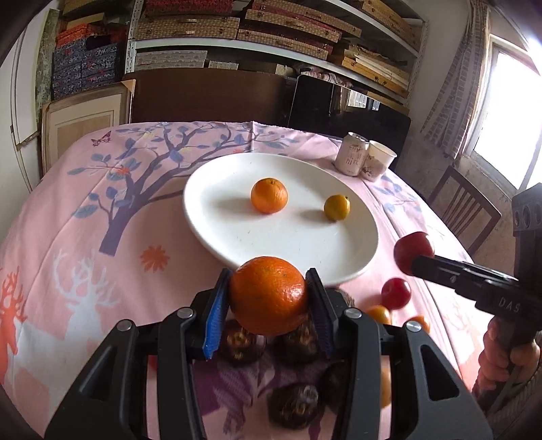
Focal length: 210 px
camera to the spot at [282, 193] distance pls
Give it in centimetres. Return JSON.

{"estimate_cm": 25.7}

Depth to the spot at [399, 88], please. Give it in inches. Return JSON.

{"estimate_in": 41.7}

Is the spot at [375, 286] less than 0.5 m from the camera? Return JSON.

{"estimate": true}

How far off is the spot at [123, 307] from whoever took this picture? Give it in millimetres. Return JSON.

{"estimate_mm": 144}

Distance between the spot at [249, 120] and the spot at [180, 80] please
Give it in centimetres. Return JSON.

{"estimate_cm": 45.4}

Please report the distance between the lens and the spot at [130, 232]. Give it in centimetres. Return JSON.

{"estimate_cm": 20.6}

